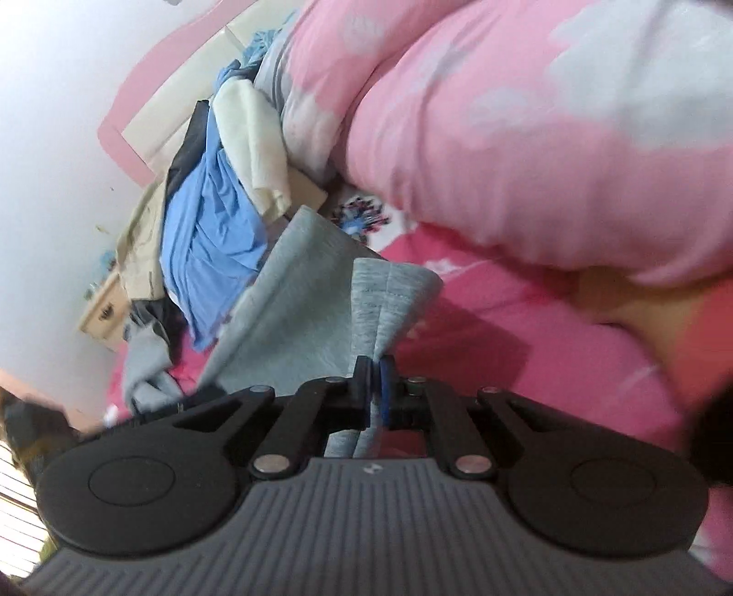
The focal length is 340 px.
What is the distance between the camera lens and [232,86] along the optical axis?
15.25 inches

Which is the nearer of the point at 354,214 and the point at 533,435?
the point at 533,435

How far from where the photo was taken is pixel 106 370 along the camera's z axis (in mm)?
1386

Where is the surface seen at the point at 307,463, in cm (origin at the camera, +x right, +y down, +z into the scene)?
(-1.3, 3.1, 6.2)

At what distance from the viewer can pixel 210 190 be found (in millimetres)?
421

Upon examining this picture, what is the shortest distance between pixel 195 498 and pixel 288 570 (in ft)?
0.074

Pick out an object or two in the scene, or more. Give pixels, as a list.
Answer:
- grey garment (321, 303)
- pink blanket (504, 161)

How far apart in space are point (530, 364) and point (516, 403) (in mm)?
201

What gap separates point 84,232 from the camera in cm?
117.7

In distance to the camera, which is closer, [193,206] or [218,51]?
[193,206]

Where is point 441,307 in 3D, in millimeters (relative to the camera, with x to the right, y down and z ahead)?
(69, -1, 333)

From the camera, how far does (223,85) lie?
40.0 centimetres

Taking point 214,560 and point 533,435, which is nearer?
point 214,560

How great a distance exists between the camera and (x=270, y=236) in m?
0.424

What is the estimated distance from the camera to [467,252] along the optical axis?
1.136 ft

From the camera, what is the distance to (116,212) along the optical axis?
3.855 feet

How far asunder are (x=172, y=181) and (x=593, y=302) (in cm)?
59.8

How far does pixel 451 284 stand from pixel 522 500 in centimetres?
30.3
